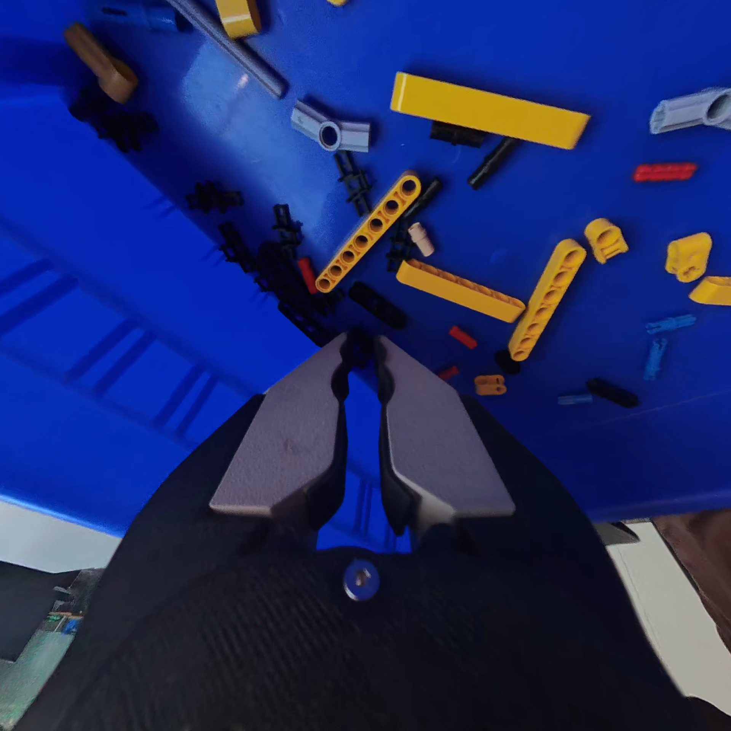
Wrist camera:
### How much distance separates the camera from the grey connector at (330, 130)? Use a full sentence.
The distance from the camera to the grey connector at (330, 130) is 0.097m.

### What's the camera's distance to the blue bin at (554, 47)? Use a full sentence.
The camera is separated from the blue bin at (554, 47) by 0.080m.

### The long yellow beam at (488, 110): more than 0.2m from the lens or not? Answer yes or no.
No

